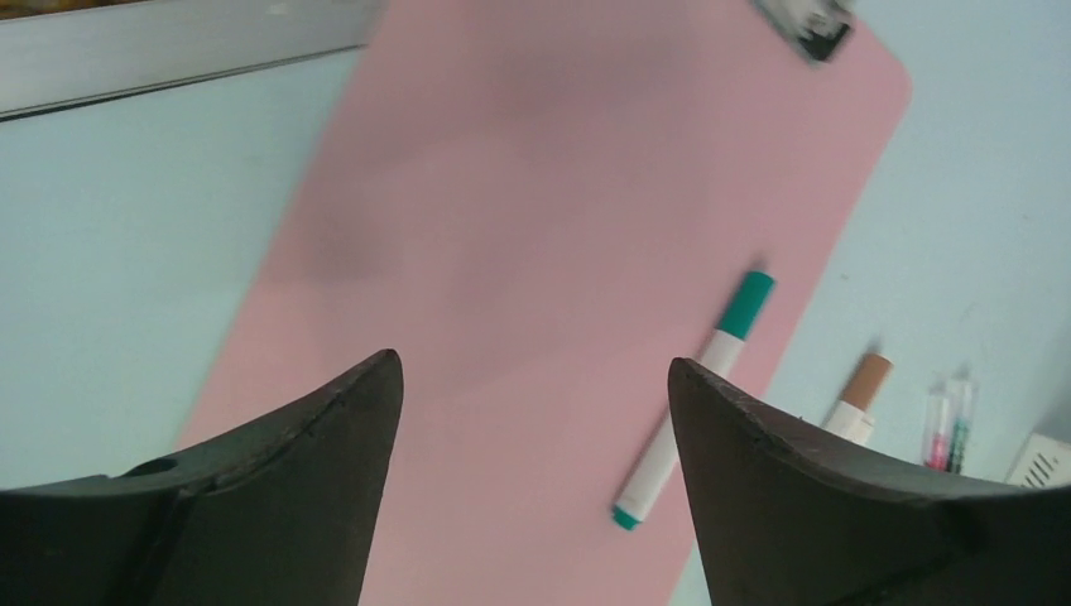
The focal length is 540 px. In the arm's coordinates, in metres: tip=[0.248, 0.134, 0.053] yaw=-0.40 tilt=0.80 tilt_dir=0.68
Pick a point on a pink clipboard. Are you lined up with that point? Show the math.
Pink clipboard: pixel (589, 150)
Spot straight below the gripper: (477, 333)
Error right in the image ≈ 0.043 m
Error up in the image ≈ 0.063 m
Image right, in the arm's axes = (cos(yaw), sin(yaw)) = (cos(-0.40), sin(-0.40)) = (0.921, -0.389)
Image up, in the arm's axes = (-sin(yaw), cos(yaw)) = (0.389, 0.921)
Move = error right × image right + error up × image up = 0.043 × (0.921, -0.389) + 0.063 × (0.389, 0.921) = (0.064, 0.041) m
Target = tip + move = (0.248, 0.134) + (0.064, 0.041) = (0.312, 0.175) m
Length of the move = √(0.064² + 0.041²) = 0.076 m
Lined up (within 0.02 m)? 0.076 ≥ 0.02, so no
